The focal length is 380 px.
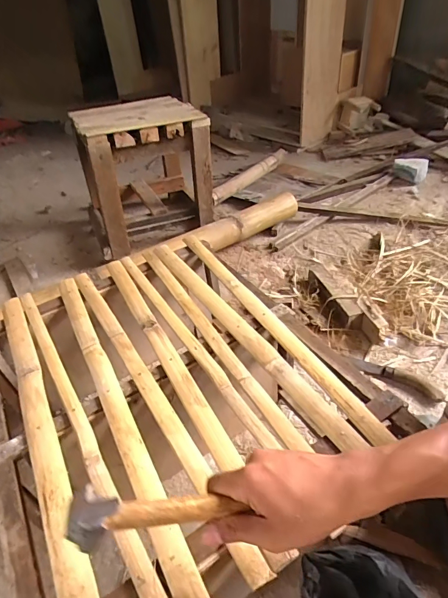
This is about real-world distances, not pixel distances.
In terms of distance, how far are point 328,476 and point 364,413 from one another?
26.0 centimetres

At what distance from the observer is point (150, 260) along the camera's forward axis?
874 millimetres

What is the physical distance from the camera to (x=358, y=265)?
1.22 meters

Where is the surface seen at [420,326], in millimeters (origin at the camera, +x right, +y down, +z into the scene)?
(514, 72, 1003)

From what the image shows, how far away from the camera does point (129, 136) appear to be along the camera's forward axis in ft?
3.60

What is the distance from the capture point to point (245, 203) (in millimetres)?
1538

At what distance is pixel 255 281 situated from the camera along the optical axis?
119.3 centimetres

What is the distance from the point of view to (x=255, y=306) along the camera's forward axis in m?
0.73

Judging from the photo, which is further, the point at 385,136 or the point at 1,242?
the point at 385,136

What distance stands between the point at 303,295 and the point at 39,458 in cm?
80.0

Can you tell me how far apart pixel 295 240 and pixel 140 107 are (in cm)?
66.5

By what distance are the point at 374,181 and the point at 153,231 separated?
94.4 centimetres

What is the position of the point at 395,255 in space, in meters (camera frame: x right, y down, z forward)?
(0.537, -0.136, 1.204)

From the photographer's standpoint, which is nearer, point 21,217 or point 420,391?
point 420,391

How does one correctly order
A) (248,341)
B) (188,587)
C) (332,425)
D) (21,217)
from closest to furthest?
(188,587), (332,425), (248,341), (21,217)

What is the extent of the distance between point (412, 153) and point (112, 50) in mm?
1923

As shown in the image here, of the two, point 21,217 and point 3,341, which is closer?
point 3,341

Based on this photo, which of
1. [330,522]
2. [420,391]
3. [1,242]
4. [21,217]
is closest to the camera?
[330,522]

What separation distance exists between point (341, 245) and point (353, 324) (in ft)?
1.26

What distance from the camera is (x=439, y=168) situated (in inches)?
65.03

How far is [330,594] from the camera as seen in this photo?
56.2 cm

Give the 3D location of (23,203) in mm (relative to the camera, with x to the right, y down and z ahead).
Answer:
(-919, -439, 1761)

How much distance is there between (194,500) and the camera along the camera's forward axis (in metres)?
0.32
